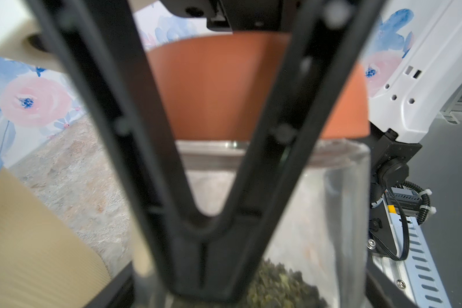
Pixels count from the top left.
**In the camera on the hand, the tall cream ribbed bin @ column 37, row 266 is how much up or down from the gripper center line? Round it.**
down: 2 in

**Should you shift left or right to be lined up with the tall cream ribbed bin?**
left

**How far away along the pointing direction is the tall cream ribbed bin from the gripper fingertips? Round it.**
1 in

